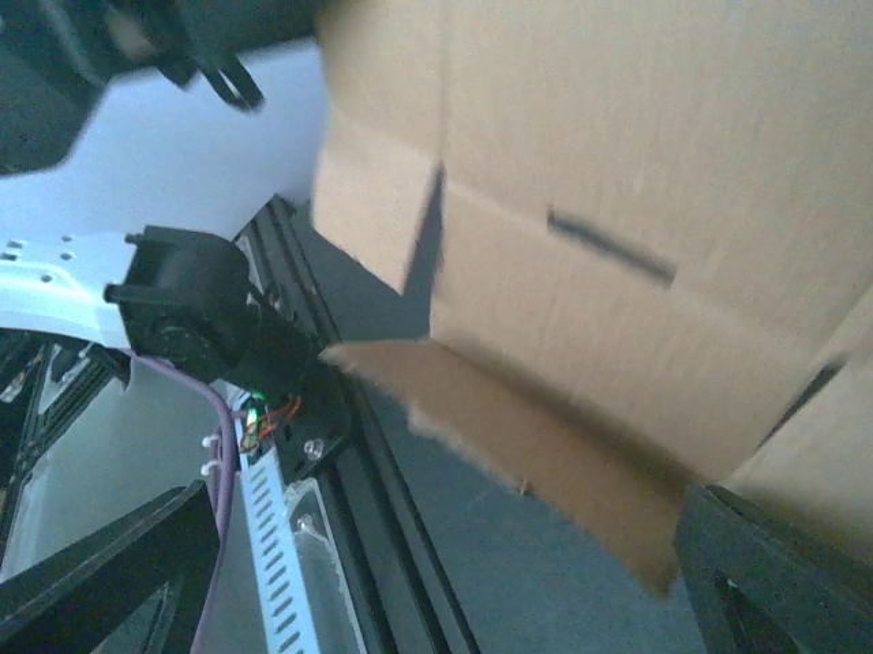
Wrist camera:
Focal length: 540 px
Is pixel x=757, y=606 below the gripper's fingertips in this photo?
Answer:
yes
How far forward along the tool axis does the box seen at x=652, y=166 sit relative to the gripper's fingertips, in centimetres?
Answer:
approximately 2.7 cm
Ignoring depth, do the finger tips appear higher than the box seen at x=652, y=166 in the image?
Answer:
no
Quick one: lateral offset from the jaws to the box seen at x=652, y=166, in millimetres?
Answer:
36 mm right
